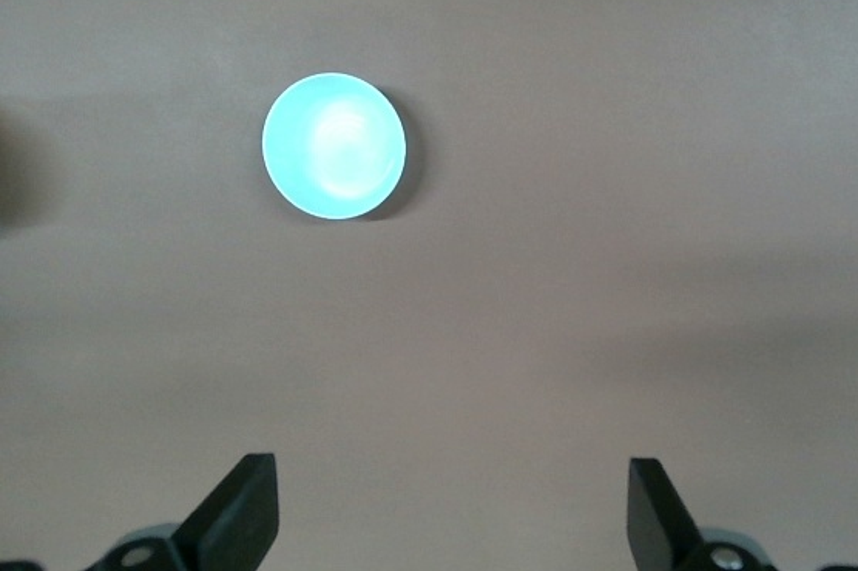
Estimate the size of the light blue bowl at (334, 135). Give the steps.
Real span ≈ 12.4 cm
Opposite edges: (334, 73), (334, 218)
Apparent span = 218 - 73 = 145 px
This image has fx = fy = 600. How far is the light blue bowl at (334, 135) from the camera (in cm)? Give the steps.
Depth = focal length * real span / apparent span = 600 * 12.4 / 145 = 51.3 cm
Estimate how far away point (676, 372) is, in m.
0.57
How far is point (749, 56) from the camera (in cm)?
52.1
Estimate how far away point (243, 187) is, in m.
0.55
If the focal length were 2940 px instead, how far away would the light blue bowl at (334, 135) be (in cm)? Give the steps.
Depth = focal length * real span / apparent span = 2940 * 12.4 / 145 = 251.4 cm
